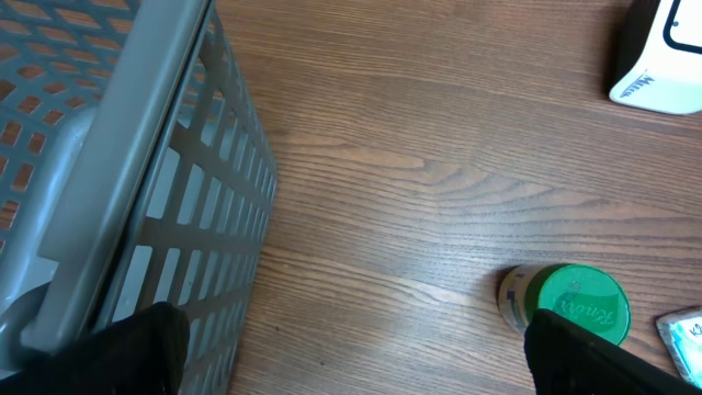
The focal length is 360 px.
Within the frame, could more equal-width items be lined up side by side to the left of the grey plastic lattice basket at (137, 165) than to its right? no
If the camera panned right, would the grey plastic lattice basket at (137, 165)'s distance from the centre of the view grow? yes
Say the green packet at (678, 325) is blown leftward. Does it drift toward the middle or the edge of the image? the middle
